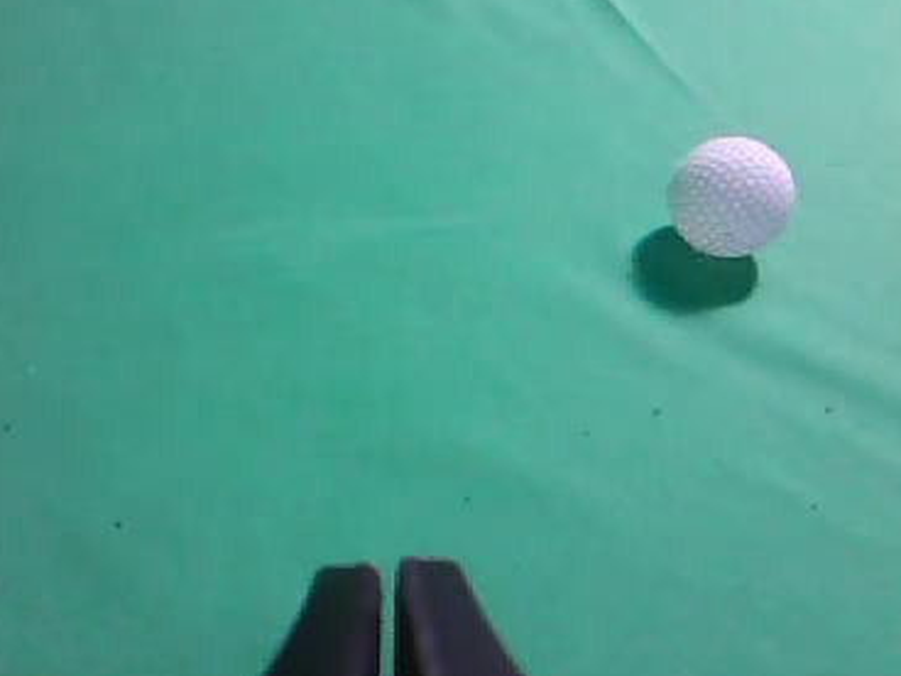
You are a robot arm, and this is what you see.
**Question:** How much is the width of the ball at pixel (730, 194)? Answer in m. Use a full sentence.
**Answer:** The ball at pixel (730, 194) is approximately 0.039 m in width.

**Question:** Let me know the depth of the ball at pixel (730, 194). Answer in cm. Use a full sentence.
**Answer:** The range from the camera to the ball at pixel (730, 194) is 38.5 cm.

